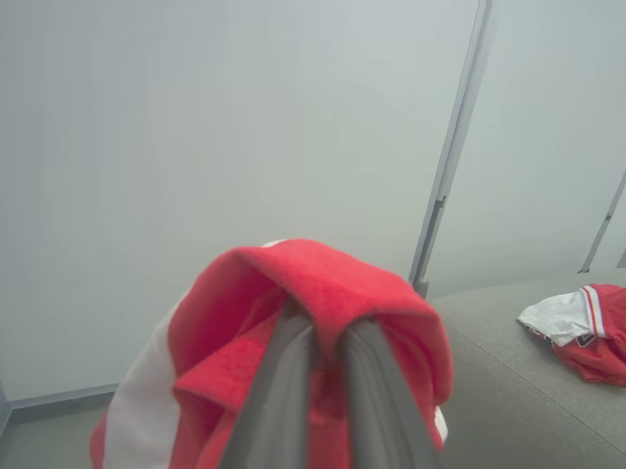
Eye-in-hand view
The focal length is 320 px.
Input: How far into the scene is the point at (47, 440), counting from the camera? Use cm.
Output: 60.6 centimetres
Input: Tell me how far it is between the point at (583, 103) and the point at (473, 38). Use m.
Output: 0.537 metres
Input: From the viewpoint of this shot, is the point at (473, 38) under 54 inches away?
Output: yes
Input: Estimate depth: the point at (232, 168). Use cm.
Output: 59.6 centimetres
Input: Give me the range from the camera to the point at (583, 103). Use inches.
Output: 36.9 inches
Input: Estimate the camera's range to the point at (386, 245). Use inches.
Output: 33.3 inches
